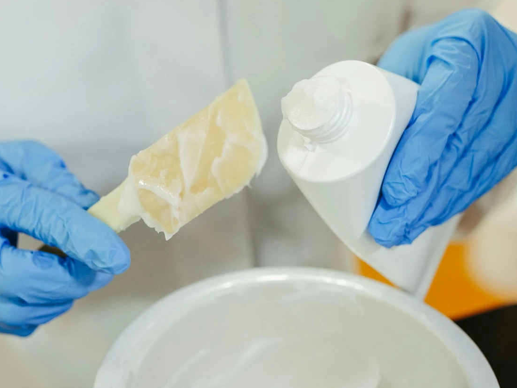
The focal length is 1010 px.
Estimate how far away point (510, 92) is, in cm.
59.6
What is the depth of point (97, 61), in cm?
71.3
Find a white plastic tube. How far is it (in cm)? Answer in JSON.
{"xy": [356, 163], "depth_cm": 50.6}
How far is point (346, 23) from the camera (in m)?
0.746
